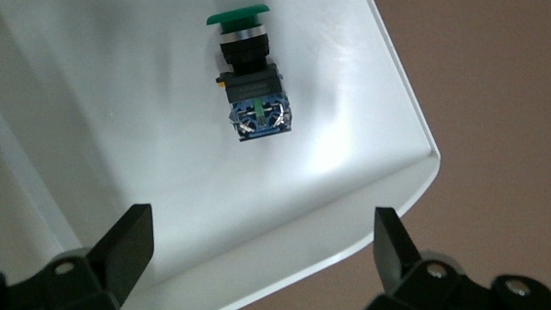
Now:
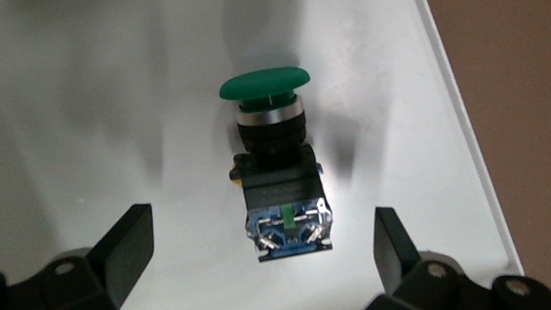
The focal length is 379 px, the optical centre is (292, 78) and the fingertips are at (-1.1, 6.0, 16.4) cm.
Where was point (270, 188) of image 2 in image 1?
[244, 87]
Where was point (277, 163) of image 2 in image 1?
[249, 69]
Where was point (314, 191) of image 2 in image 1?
[275, 88]
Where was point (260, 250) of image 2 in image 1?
[240, 133]
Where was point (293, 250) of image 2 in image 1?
[263, 132]
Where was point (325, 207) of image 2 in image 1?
[284, 99]
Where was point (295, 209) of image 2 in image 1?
[263, 101]
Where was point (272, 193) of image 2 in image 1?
[246, 90]
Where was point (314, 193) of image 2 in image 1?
[275, 89]
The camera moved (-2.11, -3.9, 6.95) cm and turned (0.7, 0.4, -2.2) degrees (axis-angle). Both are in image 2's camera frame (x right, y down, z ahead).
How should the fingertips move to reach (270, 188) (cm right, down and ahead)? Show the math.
Match in image 1: (244, 87)
Lens distortion: small
Corrected for the turn = (244, 87) rotated by (-0.7, -0.4, 2.2) degrees = (241, 90)
Shift in y = 90 − 188 = -98 px
Pixels from centre = 90 − 78 = 12 px
Depth = (focal length × move down − pixels from centre × move ahead) / shift = (379 × (-3.9) − 12 × 6.95) / (-98) = (-1478.1 − 83.4) / (-98) = -1561.5 / (-98) = 15.9 cm
Right of the camera = (x − centre x) × depth / focal length = (270 − 292) × 15.9 / 379 = -0.9 cm
Down from the camera = (y − centre y) × depth / focal length = (188 − 78) × 15.9 / 379 = 4.6 cm
Offset = (right, down, depth) − fingertips = (-0.9, 4.6, 15.9) − (-1.1, 6.0, 16.4) = (0.2, -1.4, -0.5) cm
Would the fingertips close on that exact spot? maybe
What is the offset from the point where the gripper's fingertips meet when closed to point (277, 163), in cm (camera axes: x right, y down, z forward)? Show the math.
Match in image 1: (249, 69)
Lens distortion: small
Corrected for the turn = (249, 69) rotated by (-0.7, -0.4, 2.2) degrees = (247, 72)
Shift in y = 72 − 163 = -91 px
Pixels from centre = 72 − 78 = -6 px
Depth = (focal length × move down − pixels from centre × move ahead) / shift = (379 × (-3.9) − (-6) × 6.95) / (-91) = (-1478.1 − (-41.7)) / (-91) = -1436.4 / (-91) = 15.8 cm
Right of the camera = (x − centre x) × depth / focal length = (277 − 292) × 15.8 / 379 = -0.6 cm
Down from the camera = (y − centre y) × depth / focal length = (163 − 78) × 15.8 / 379 = 3.5 cm
Offset = (right, down, depth) − fingertips = (-0.6, 3.5, 15.8) − (-1.1, 6.0, 16.4) = (0.5, -2.5, -0.6) cm
Would the fingertips close on that exact spot? no
